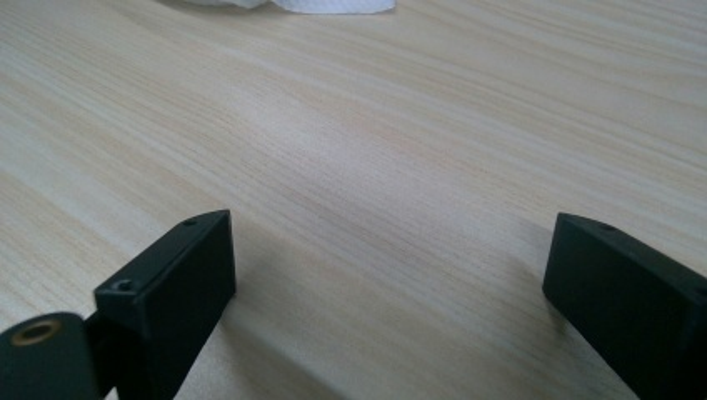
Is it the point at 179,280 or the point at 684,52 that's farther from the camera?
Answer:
point at 684,52
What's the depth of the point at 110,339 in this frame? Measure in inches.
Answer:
2.1
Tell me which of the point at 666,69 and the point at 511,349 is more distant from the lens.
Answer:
point at 666,69
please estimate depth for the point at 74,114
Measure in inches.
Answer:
5.1
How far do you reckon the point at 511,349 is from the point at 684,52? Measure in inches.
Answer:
5.7
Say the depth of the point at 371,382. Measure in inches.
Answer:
3.5
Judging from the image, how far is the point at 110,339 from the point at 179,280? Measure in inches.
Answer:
0.5
